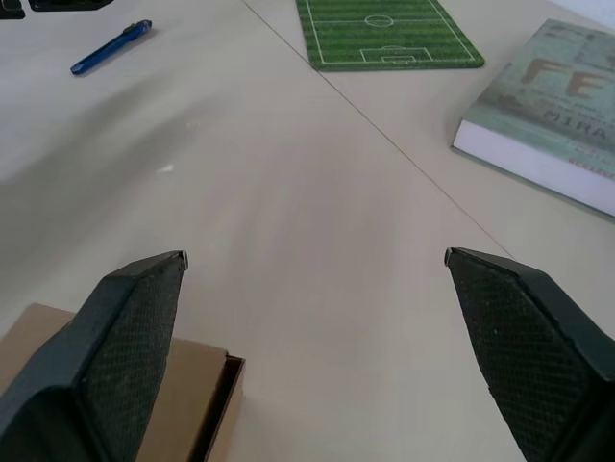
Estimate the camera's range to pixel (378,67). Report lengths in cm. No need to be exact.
40 centimeters
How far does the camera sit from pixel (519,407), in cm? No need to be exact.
7 centimeters
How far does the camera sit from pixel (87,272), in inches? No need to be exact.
9 inches
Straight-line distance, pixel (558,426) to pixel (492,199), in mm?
255 millimeters
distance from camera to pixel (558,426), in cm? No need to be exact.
6 centimeters
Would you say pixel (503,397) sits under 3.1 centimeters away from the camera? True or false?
false
